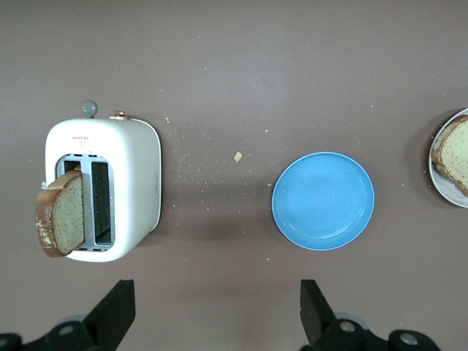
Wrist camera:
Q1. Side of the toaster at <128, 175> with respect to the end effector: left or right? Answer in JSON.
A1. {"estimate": "left"}

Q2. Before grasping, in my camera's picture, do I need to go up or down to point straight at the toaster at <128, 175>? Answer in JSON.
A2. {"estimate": "up"}

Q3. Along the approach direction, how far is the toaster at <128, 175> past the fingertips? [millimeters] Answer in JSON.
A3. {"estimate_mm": 263}

